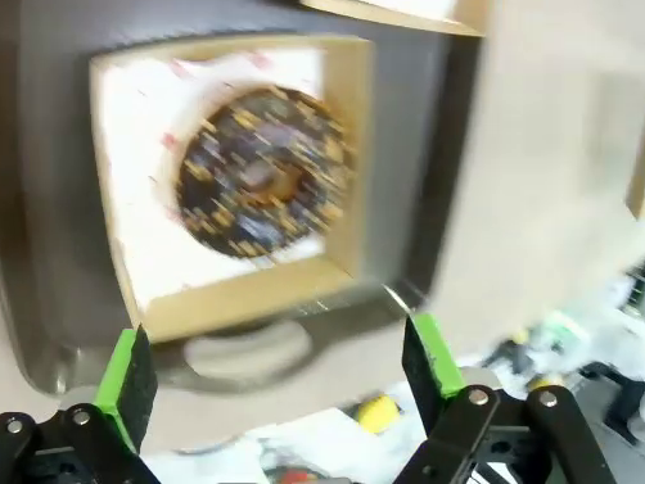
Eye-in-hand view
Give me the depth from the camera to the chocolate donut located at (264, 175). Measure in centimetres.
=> Approximately 23 cm
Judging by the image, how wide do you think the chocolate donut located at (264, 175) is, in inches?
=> Approximately 4 in
